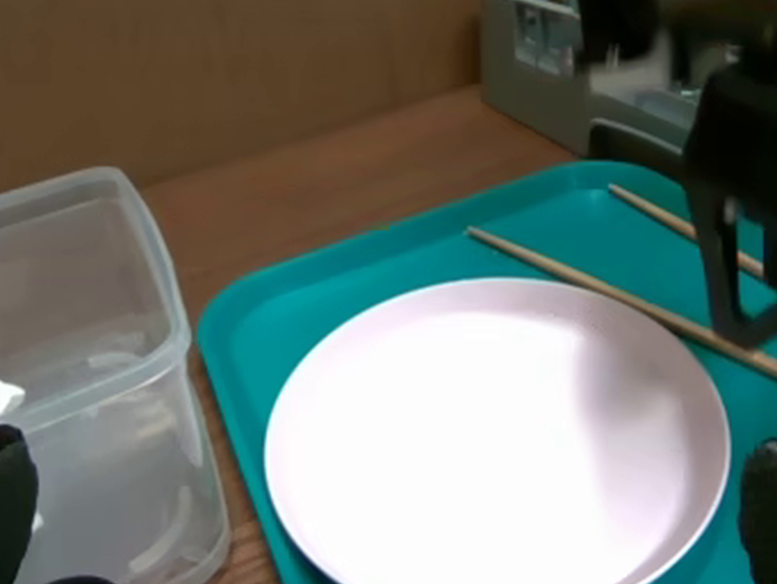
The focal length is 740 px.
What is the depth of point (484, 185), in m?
0.527
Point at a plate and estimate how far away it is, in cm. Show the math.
Position in the image: (497, 441)
Edges: (265, 445), (730, 445)
Size in pixels = 730 - 265 = 465 px
True size ~ 18.3 cm
Distance = focal length * true size / size in pixels = 740 * 18.3 / 465 = 29.1 cm
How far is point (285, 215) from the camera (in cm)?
52.9
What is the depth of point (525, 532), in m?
0.274
